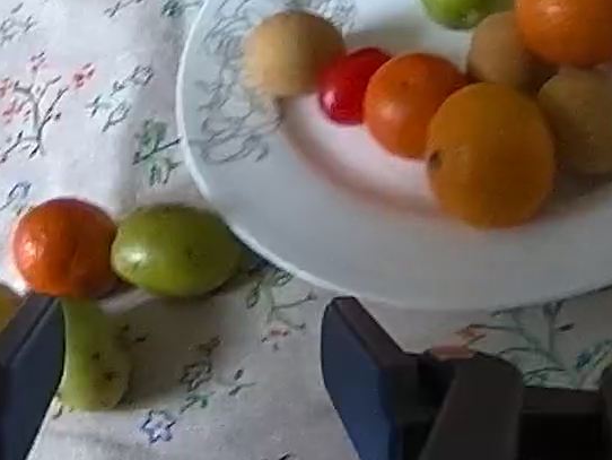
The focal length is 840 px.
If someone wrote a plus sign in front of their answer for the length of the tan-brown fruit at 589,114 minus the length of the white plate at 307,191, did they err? yes
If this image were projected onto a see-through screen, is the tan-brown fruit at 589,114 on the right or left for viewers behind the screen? left
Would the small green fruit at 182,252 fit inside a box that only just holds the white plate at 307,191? yes
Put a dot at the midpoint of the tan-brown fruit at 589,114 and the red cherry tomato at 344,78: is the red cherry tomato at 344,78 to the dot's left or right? left
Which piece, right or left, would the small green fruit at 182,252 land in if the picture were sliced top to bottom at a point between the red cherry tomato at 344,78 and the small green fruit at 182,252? left
